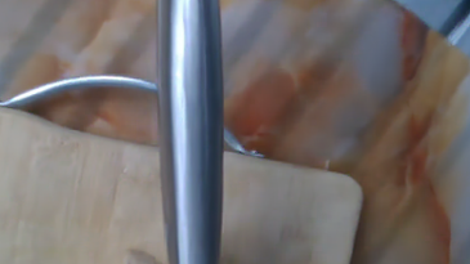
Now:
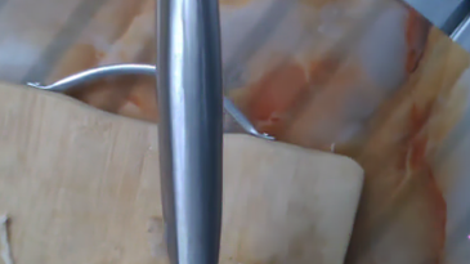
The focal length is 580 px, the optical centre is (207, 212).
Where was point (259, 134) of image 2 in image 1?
[246, 151]
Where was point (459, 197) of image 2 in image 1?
[463, 215]
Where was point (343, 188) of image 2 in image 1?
[341, 210]
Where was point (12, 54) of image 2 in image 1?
out of view
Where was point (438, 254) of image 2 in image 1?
out of view
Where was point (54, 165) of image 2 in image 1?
[12, 193]
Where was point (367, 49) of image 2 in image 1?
[361, 56]
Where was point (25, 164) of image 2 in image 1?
out of view
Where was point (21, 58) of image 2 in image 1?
out of view
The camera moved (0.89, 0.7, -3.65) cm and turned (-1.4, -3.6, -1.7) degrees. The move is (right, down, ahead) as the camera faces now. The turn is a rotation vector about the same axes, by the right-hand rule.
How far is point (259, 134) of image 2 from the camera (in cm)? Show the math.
Match in image 1: (246, 151)
Lens distortion: small
With the camera's turn undone = (246, 151) rotated by (1.4, 3.6, 1.7) degrees = (285, 138)
Parallax in x = 285 − 259 = 26 px
Pixels from centre = 285 − 207 = 78 px
Depth = (focal length × move right − pixels from centre × move ahead) / parallax = (580 × 0.89 − 78 × (-3.65)) / 26 = (516.2 − (-284.7)) / 26 = 800.9 / 26 = 30.8 cm
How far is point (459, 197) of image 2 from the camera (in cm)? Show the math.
Match in image 1: (463, 215)
Lens distortion: small
With the camera's turn undone = (463, 215) rotated by (1.4, 3.6, 1.7) degrees = (508, 209)
Parallax in x = 508 − 459 = 49 px
Pixels from centre = 508 − 207 = 301 px
Depth = (focal length × move right − pixels from centre × move ahead) / parallax = (580 × 0.89 − 301 × (-3.65)) / 49 = (516.2 − (-1098.65)) / 49 = 1614.85 / 49 = 33.0 cm
